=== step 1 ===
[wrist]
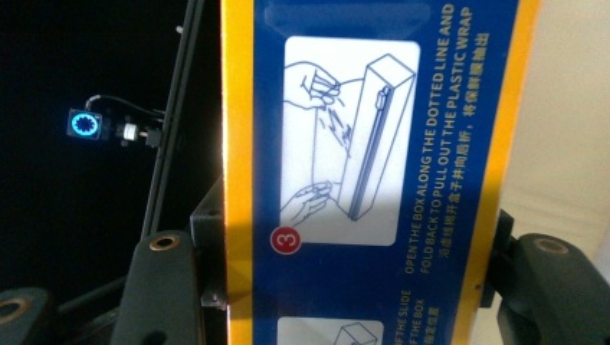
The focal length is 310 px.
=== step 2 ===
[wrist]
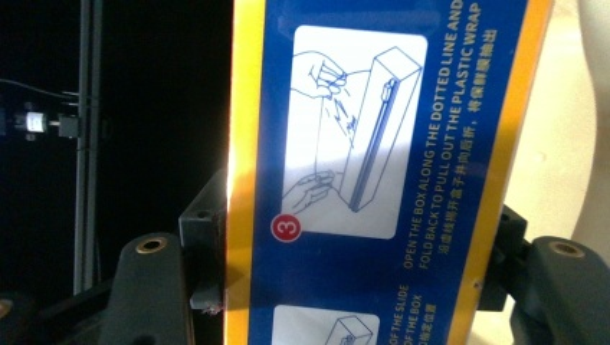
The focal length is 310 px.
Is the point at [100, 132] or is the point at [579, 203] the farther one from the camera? point at [100, 132]
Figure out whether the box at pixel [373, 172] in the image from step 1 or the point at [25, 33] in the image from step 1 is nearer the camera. box at pixel [373, 172] in the image from step 1
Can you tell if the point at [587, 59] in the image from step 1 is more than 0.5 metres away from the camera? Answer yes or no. no
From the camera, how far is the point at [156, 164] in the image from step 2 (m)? 0.843
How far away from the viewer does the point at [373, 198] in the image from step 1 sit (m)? 0.067
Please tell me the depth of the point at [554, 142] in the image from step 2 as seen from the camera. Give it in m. 0.205
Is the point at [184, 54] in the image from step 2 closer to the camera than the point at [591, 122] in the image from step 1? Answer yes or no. no
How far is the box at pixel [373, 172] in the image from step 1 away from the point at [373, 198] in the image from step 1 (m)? 0.006
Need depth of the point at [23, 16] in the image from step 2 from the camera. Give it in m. 0.666
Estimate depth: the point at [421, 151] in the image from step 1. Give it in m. 0.064
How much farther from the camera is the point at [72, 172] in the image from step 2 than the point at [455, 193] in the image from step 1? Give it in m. 0.705
